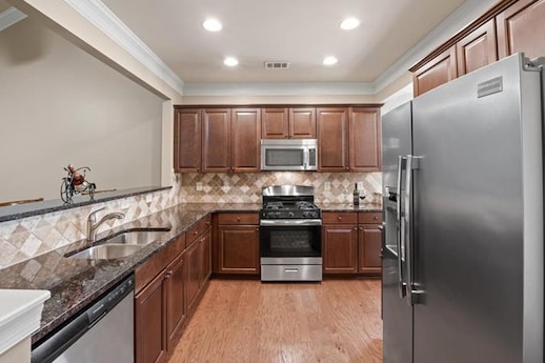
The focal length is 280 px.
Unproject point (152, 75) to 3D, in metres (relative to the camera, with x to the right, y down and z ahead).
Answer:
(-1.42, -1.25, 3.29)

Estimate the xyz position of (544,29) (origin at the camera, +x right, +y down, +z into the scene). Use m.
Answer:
(1.17, -0.65, 1.19)

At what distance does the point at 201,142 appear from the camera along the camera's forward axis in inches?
161

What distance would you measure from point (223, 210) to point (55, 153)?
8.94ft

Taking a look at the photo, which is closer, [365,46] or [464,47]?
[464,47]

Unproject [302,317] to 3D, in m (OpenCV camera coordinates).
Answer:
(0.29, 1.32, 2.84)

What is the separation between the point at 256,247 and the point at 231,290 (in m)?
0.60

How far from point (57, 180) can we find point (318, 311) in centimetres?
413

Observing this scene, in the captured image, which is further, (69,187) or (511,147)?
(69,187)

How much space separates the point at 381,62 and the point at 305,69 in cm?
95

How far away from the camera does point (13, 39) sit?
4.05 meters

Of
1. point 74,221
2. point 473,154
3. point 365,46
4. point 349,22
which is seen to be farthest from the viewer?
point 365,46

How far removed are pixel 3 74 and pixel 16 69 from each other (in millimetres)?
169

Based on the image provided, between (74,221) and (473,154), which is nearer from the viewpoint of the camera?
(473,154)

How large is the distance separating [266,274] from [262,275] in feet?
0.18

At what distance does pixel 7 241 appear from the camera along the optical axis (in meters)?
1.52

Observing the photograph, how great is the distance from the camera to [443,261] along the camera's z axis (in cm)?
121

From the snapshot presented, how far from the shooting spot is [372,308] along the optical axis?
9.89ft

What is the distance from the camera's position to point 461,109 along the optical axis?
1067 millimetres

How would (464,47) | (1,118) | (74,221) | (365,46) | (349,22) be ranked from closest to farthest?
(464,47) < (74,221) < (349,22) < (365,46) < (1,118)

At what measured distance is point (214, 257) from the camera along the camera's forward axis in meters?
3.80

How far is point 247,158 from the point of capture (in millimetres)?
4092

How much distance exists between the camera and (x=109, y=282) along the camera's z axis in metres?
1.34
